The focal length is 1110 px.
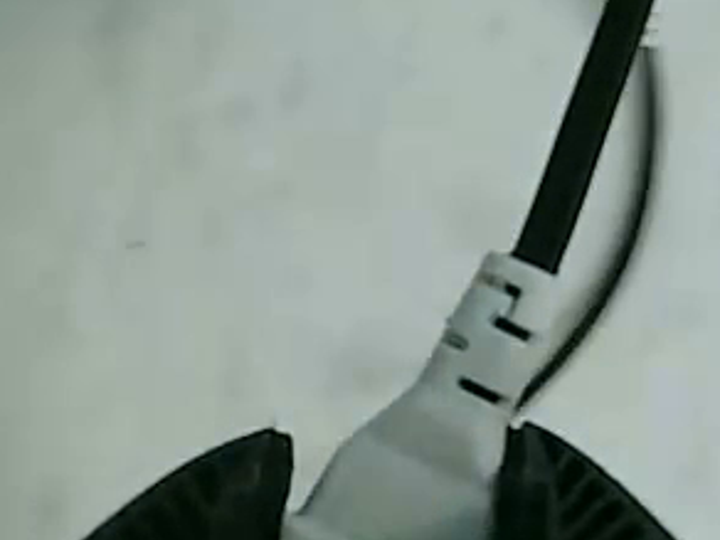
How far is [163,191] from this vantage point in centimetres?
25.3

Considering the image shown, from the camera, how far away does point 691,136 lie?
251mm

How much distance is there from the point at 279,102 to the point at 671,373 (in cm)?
10.9

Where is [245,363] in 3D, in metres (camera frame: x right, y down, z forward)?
(-0.026, 0.021, 0.255)

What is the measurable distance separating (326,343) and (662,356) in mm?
78

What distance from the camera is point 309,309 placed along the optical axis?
0.833 ft

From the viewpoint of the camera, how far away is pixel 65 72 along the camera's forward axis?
25.1 centimetres

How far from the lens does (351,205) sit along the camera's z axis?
0.828ft

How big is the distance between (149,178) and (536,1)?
0.10 m

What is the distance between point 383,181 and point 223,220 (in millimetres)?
37

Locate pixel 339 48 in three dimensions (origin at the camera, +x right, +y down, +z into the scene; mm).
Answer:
(-5, -49, 251)

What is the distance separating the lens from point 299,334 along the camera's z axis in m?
0.25

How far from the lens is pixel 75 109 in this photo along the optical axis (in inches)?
9.91

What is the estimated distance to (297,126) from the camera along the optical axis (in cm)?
25.2

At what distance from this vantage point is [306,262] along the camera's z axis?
0.831 feet

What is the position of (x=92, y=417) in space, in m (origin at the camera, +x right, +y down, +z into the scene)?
(-0.061, 0.034, 0.256)

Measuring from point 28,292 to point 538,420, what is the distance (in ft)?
0.39

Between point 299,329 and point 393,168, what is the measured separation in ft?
0.14
